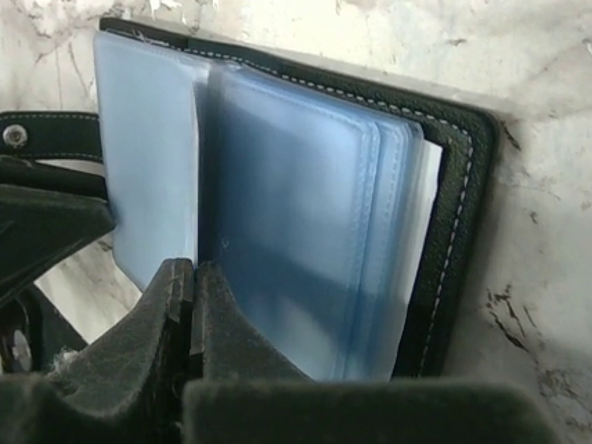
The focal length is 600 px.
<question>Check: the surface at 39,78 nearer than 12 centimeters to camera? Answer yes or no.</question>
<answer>no</answer>
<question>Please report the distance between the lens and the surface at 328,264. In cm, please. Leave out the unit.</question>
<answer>14.9</answer>
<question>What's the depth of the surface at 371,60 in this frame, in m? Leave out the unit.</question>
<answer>0.136</answer>
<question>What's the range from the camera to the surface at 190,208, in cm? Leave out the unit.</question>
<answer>18.6</answer>
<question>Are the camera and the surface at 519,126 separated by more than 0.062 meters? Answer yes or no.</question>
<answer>yes</answer>
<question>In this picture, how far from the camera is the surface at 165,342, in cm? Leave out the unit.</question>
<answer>9.2</answer>
